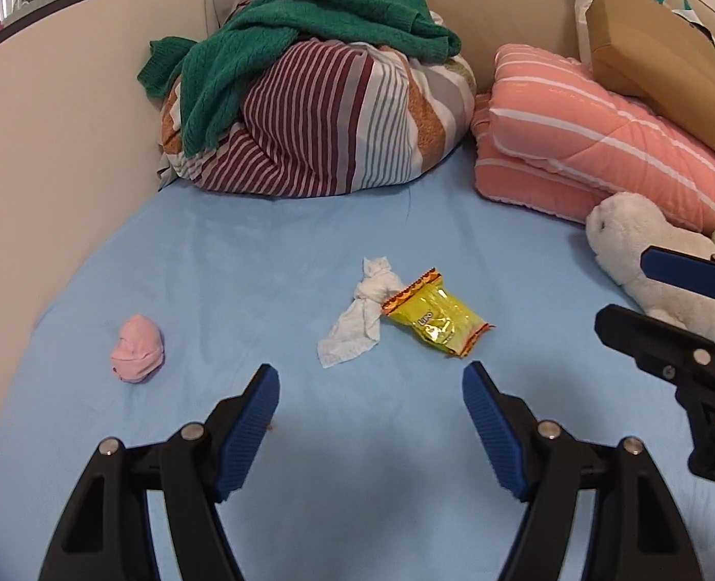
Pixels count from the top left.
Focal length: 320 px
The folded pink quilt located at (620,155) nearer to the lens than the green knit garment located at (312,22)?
yes
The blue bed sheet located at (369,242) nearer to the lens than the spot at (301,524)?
no
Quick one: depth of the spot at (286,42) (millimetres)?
I'd estimate 319 millimetres.
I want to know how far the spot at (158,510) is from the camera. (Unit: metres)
Close to 0.180 metres.
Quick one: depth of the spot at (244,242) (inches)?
Approximately 15.5 inches.
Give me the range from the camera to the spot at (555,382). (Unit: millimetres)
Roughly 233 millimetres.
